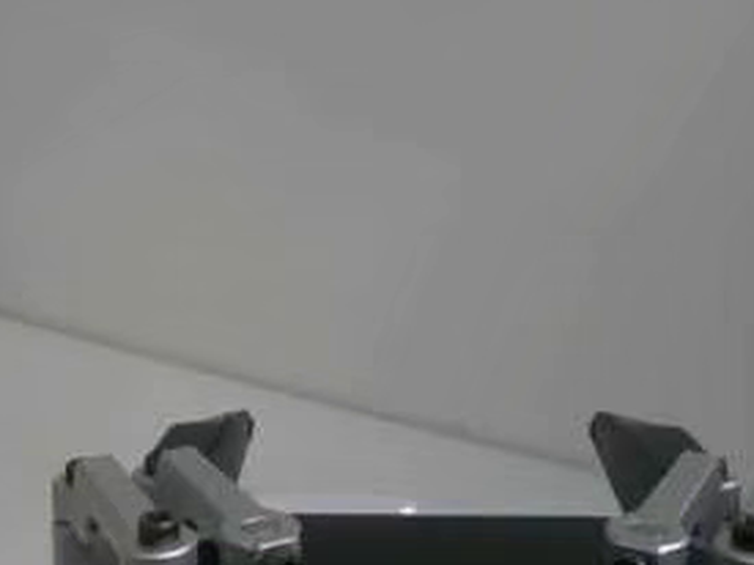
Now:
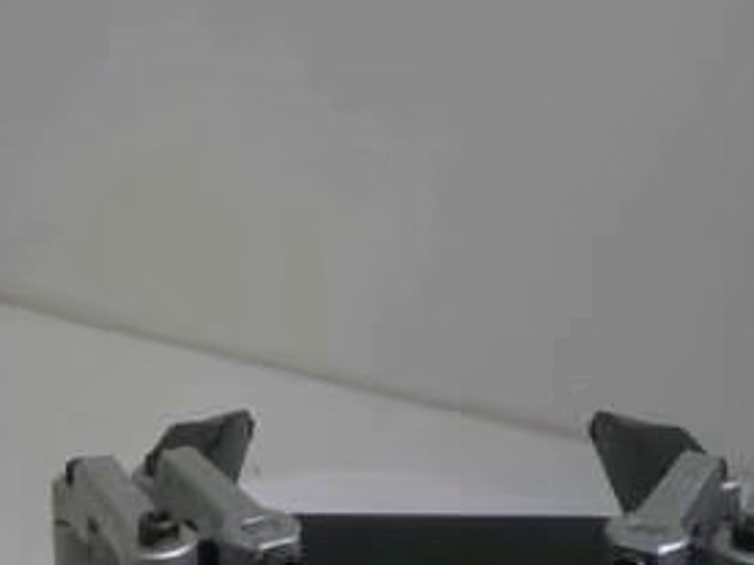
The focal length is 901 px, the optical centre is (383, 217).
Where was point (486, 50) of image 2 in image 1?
[478, 89]
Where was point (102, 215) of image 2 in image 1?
[106, 237]
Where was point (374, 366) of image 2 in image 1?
[365, 388]
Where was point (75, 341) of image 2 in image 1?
[78, 359]
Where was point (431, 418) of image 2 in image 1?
[420, 440]
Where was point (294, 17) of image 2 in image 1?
[294, 53]
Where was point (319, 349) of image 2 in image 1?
[313, 371]
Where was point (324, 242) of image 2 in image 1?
[320, 268]
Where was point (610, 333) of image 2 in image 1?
[592, 361]
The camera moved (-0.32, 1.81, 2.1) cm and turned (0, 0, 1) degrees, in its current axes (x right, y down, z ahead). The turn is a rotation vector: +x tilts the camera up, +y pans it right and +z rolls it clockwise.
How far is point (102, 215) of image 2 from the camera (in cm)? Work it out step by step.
In image 1: (106, 237)
Lens distortion: small
Without the rotation = (106, 237) rotated by (0, 0, -1) degrees = (106, 242)
Parallax in y = 242 - 215 = 27 px
Pixels from centre = 242 - 217 = 25 px
Depth = (focal length * move down - pixels from centre * move ahead) / parallax = (901 * 1.81 - 25 * 2.1) / 27 = (1630.81 - 52.5) / 27 = 1578.31 / 27 = 58.5 cm
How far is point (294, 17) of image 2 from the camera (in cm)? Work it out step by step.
In image 1: (294, 53)
Lens distortion: small
Without the rotation = (294, 53) rotated by (0, 0, -1) degrees = (291, 55)
Parallax in y = 55 - 17 = 38 px
Pixels from centre = 55 - 217 = -162 px
Depth = (focal length * move down - pixels from centre * move ahead) / parallax = (901 * 1.81 - (-162) * 2.1) / 38 = (1630.81 - (-340.2)) / 38 = 1971.01 / 38 = 51.9 cm
